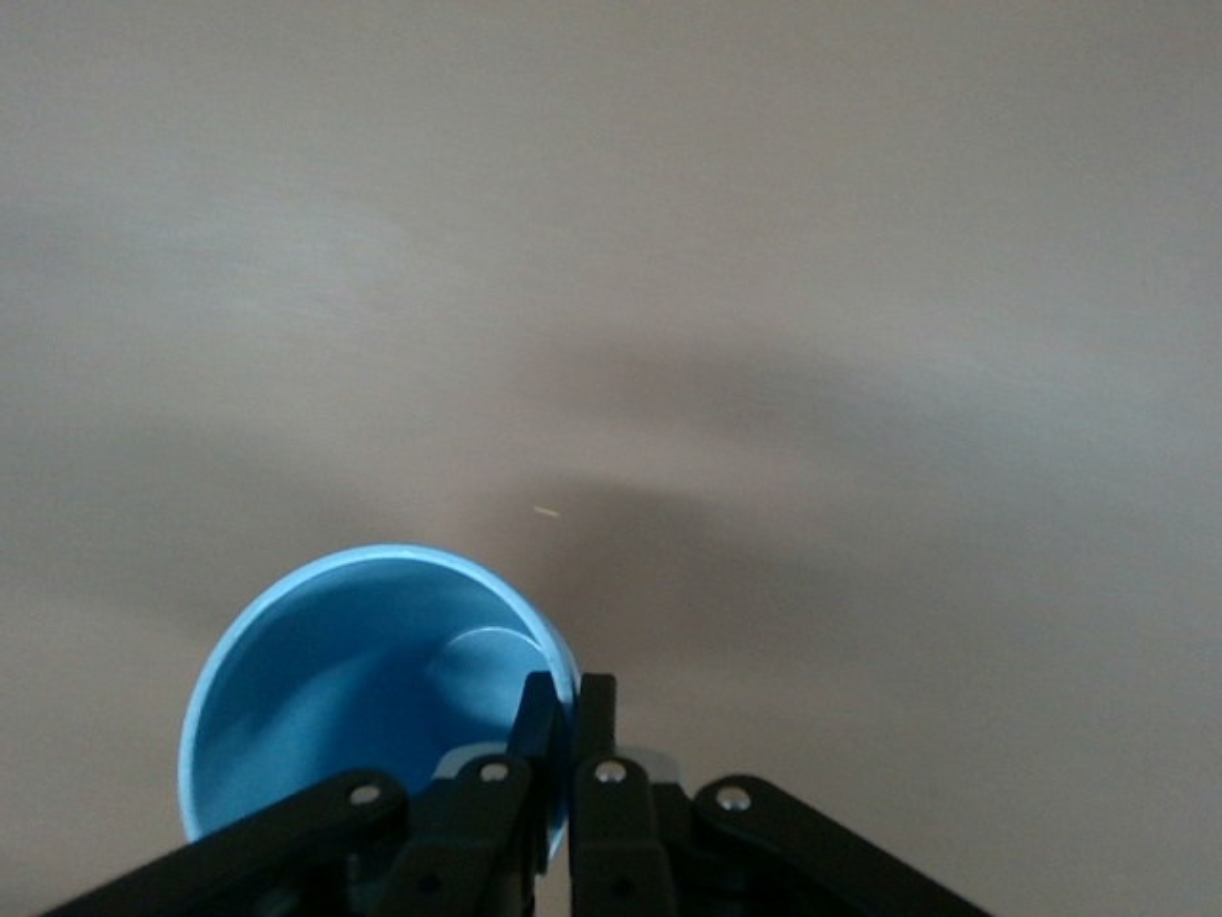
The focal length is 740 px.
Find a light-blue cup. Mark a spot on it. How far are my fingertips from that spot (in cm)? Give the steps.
Where the fingertips would meet: pixel (570, 746), depth ≈ 16.4 cm
Light-blue cup: pixel (384, 658), depth ≈ 19.9 cm
Forward = object depth - fingertip depth = 19.9 - 16.4 = 3.5 cm
Right of the fingertips ≈ -5.2 cm
Down from the fingertips ≈ -1.1 cm
Total distance = √(forward² + right² + down²) = √(3.5² + (-5.2)² + (-1.1)²) = 6.4 cm
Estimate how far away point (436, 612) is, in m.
0.20
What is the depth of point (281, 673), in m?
0.17
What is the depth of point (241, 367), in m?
0.28
